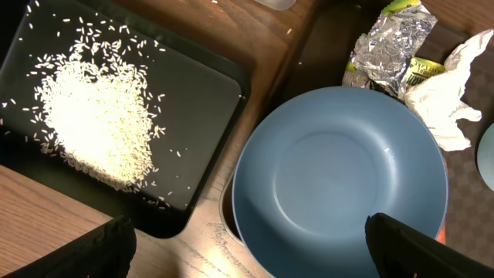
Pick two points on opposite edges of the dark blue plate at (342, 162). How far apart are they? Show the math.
Real size ≈ 19.8 cm
Opposite edges: (234, 182), (447, 182)
Size in the image = 447 − 234 = 213 px
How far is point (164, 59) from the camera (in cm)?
27.1
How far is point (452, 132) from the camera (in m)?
0.238
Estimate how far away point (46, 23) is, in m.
0.267
